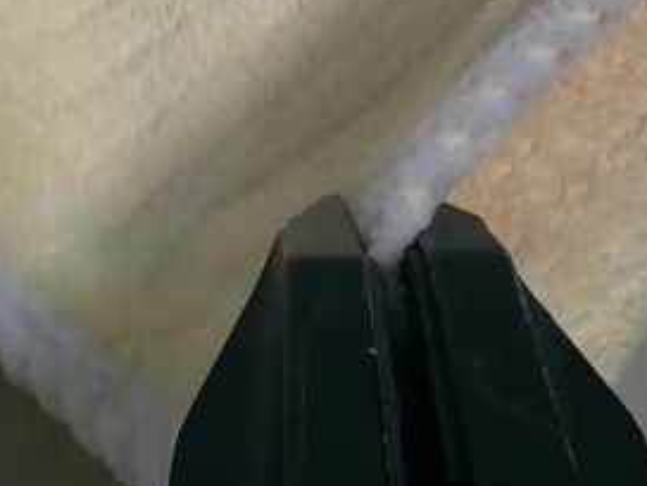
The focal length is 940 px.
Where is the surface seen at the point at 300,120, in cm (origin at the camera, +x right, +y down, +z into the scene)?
(-0.4, -1.9, 14.2)

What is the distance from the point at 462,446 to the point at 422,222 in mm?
25

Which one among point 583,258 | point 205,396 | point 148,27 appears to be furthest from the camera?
point 148,27

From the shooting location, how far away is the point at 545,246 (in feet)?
0.368

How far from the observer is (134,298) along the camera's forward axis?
12.8 centimetres

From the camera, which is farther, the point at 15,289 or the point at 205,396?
the point at 15,289

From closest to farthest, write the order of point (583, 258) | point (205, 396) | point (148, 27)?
point (205, 396)
point (583, 258)
point (148, 27)

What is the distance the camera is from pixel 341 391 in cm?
6.7

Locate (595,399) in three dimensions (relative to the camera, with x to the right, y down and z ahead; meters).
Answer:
(0.020, 0.011, 0.070)

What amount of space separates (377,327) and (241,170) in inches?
2.65

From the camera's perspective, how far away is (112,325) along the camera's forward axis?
128 mm

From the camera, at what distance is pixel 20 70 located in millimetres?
146

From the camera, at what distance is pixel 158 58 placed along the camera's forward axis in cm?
15.0

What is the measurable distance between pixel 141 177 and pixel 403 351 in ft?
0.239

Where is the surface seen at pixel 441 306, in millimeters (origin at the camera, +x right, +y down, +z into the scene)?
(9, 5, 75)

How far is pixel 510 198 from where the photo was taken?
0.343ft

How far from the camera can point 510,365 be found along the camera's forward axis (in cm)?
7.0

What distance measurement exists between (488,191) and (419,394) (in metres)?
0.035

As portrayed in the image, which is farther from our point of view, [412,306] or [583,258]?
[583,258]

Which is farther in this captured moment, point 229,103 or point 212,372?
point 229,103

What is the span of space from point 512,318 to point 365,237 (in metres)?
0.016

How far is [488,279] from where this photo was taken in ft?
0.255

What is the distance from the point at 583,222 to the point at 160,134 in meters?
0.065
